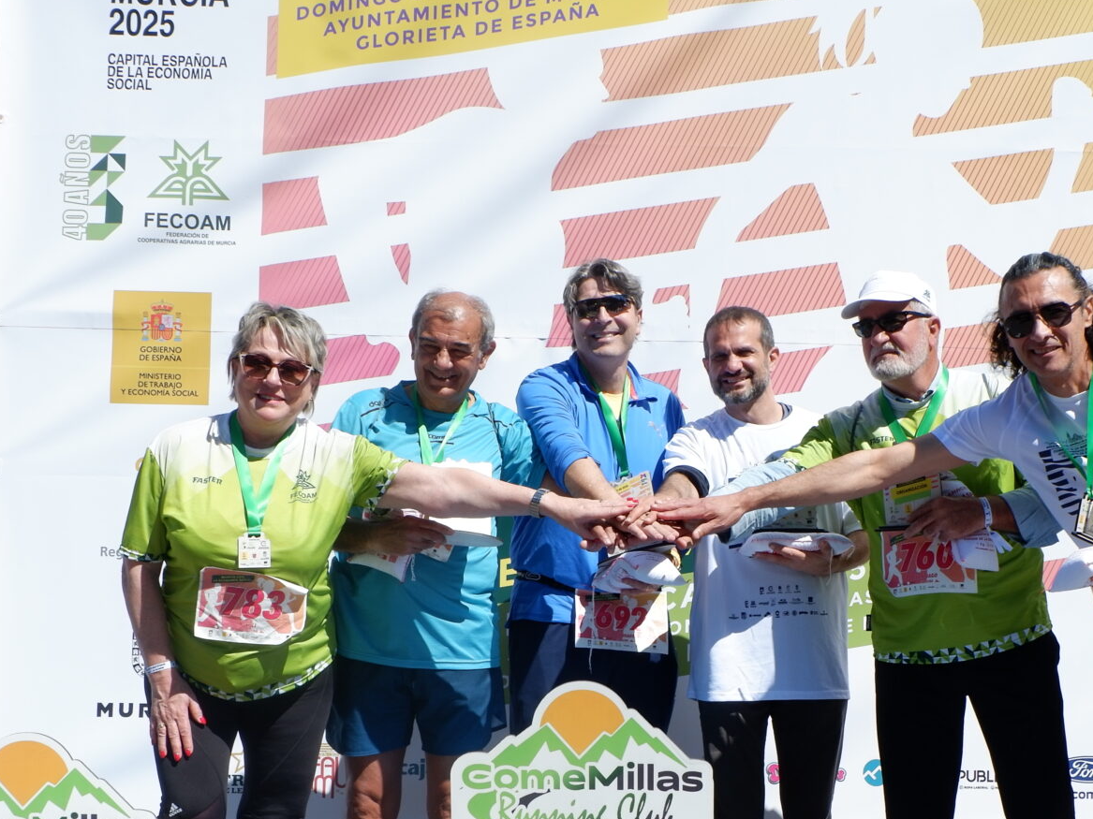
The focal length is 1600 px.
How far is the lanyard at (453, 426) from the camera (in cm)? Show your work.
Endpoints: (469, 390), (419, 462)
Physical size ≈ 19.3 cm
Apparent size = √((469 − 419)² + (462 − 390)²) = 88 px
Distance = focal length × physical size ÷ apparent size = 1600 × 19.3 ÷ 88 = 350.9 cm
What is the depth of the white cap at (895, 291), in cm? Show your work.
Endpoints: (840, 311), (937, 309)
Physical size ≈ 21.8 cm
Apparent size = √((937 − 840)² + (311 − 309)²) = 97 px
Distance = focal length × physical size ÷ apparent size = 1600 × 21.8 ÷ 97 = 359.6 cm
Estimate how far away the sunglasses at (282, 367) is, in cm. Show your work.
Endpoints: (237, 357), (319, 375)
Physical size ≈ 17.1 cm
Apparent size = √((319 − 237)² + (375 − 357)²) = 84 px
Distance = focal length × physical size ÷ apparent size = 1600 × 17.1 ÷ 84 = 325.7 cm
